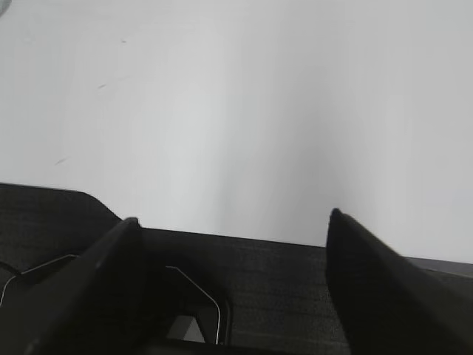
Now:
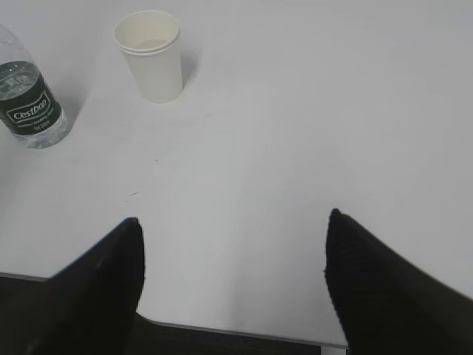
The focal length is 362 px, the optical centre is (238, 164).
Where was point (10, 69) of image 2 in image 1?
out of view
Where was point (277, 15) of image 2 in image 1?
out of view
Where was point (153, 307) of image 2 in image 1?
[144, 219]
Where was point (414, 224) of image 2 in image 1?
[423, 130]
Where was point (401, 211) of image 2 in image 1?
[412, 114]
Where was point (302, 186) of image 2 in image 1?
[304, 85]
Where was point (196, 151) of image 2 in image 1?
[179, 39]
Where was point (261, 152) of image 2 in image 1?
[258, 40]
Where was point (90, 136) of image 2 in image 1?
[47, 17]
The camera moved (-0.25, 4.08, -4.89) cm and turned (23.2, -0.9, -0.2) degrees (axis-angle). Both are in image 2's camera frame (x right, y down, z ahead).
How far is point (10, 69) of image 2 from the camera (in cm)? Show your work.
Match in image 1: out of view, so can't triangulate
Depth ≈ 33.9 cm
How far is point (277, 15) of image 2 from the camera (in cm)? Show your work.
Match in image 1: out of view, so can't triangulate
Depth ≈ 54.4 cm
